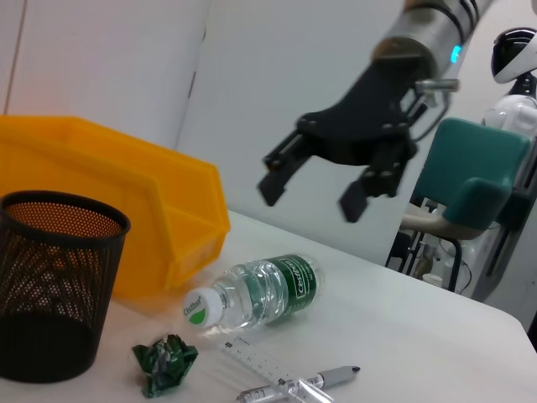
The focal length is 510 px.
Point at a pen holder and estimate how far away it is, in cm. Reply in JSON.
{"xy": [50, 285], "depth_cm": 31.9}
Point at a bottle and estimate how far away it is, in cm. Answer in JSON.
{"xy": [257, 295], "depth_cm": 46.0}
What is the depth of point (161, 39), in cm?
72.3
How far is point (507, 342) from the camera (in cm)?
64.7
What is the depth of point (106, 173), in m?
0.439
